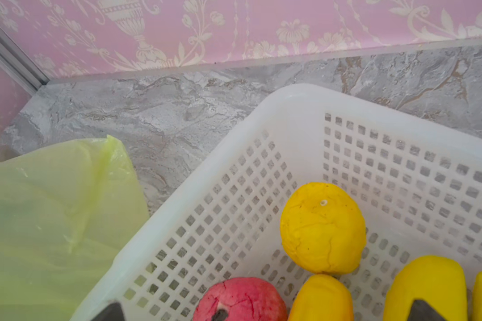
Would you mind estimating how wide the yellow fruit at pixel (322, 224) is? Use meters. Approximately 0.066 meters.
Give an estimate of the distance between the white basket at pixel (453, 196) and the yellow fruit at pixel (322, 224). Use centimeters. 10.5 centimeters or so.
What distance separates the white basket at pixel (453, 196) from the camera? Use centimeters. Depth: 23.4 centimeters.
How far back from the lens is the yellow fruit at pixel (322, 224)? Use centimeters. It's 22.9 centimeters away.
